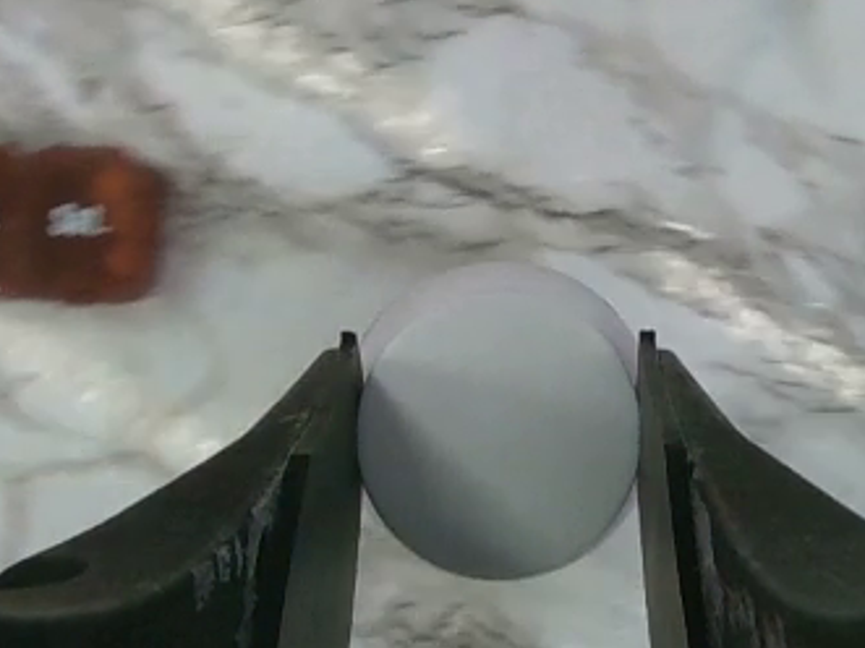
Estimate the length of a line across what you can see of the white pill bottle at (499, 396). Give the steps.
True span ≈ 4.2 cm
Opposite edges: (499, 265), (499, 578)
Span in pixels = 578 − 265 = 313 px
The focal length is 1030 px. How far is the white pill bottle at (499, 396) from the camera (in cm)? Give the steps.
Distance from the camera = focal length × true span / span in pixels = 1030 × 4.2 / 313 = 13.8 cm
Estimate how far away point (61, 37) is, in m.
0.281
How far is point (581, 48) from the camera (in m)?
0.277
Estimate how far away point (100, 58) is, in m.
0.281
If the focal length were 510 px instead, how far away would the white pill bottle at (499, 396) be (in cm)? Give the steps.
Distance from the camera = focal length × true span / span in pixels = 510 × 4.2 / 313 = 6.8 cm
